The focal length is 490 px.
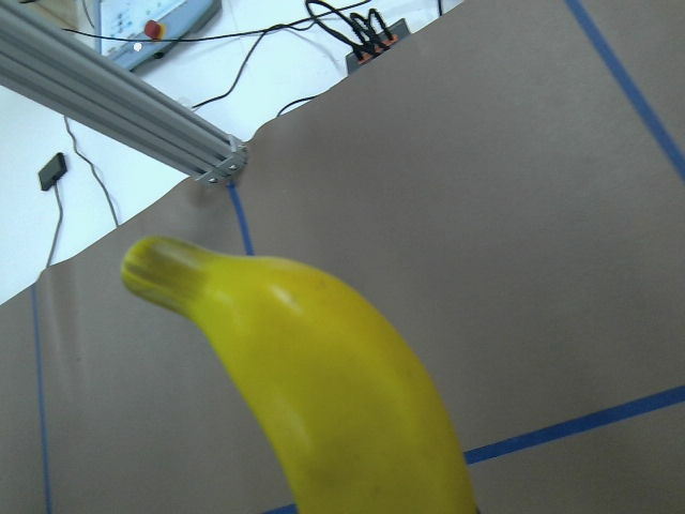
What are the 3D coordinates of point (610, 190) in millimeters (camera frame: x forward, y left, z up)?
(393, -213, 52)

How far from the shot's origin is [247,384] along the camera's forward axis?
0.349 feet

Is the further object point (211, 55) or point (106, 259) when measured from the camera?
point (211, 55)

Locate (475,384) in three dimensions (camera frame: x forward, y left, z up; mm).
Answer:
(410, -110, -108)

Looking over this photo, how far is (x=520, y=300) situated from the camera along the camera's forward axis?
0.41m

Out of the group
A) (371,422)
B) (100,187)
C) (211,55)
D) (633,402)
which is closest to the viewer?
(371,422)

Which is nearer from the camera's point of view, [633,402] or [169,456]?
[633,402]

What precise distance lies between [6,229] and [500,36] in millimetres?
1028

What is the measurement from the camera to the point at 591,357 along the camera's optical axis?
0.37 meters

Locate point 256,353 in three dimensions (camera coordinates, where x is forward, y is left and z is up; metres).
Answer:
(0.104, 0.018, -0.021)

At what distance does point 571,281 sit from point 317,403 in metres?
0.35

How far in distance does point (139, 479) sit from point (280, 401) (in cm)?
56.0

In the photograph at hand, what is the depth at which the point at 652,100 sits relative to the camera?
15.42 inches

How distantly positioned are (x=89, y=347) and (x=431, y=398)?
658mm

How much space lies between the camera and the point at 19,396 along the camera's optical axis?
0.71 metres

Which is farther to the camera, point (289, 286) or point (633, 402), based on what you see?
point (633, 402)

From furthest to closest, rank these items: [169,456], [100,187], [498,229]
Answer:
[100,187] → [169,456] → [498,229]

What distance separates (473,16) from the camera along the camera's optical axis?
1.588 ft

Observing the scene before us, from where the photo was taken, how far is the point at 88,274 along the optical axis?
0.69 metres

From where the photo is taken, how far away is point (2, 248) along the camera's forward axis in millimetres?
1020

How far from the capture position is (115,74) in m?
0.44

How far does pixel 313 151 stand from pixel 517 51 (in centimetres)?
22.5
